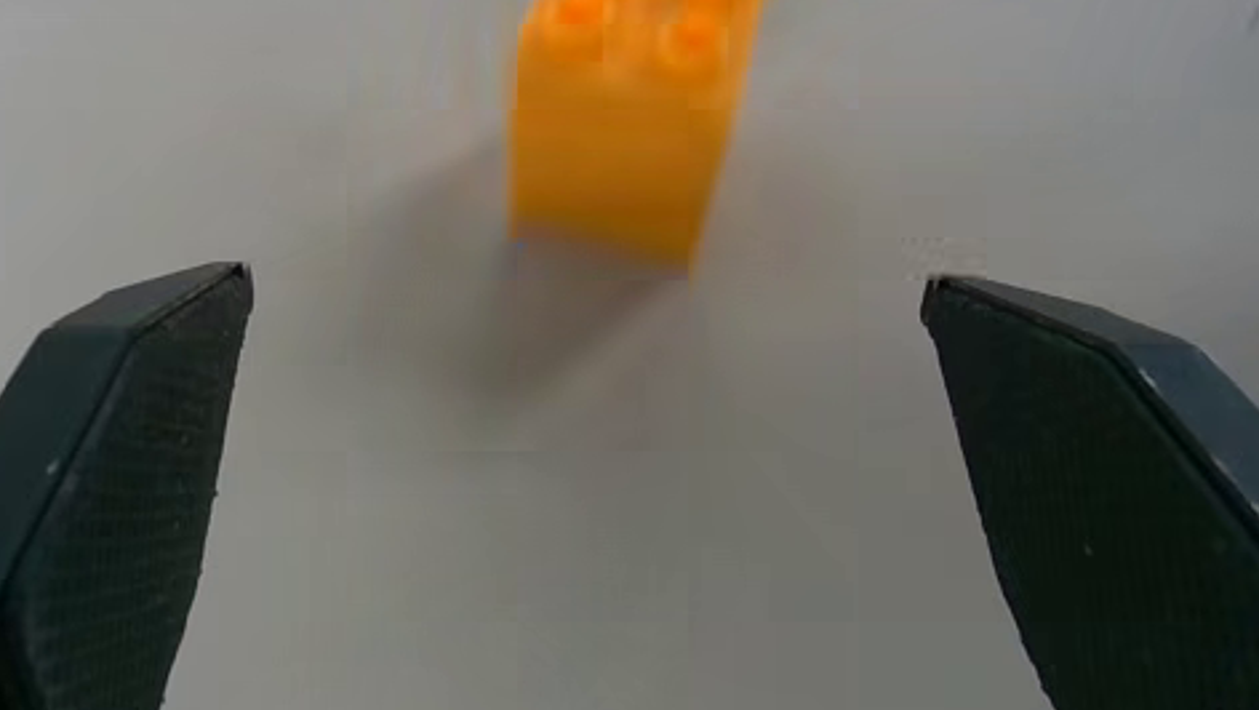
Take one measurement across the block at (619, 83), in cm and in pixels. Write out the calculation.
Actual size ≈ 3.2 cm
Opposite edges: (517, 59), (735, 111)
Size in the image = √((735 - 517)² + (111 - 59)²) = 224 px
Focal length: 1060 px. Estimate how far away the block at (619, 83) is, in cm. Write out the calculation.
Depth = focal length × actual size / size in the image = 1060 × 3.2 / 224 = 15.1 cm
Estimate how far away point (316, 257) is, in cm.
16.7
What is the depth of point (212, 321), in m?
0.09
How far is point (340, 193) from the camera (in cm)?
17.4
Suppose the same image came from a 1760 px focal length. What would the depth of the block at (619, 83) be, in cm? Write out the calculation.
Depth = focal length × actual size / size in the image = 1760 × 3.2 / 224 = 25.1 cm
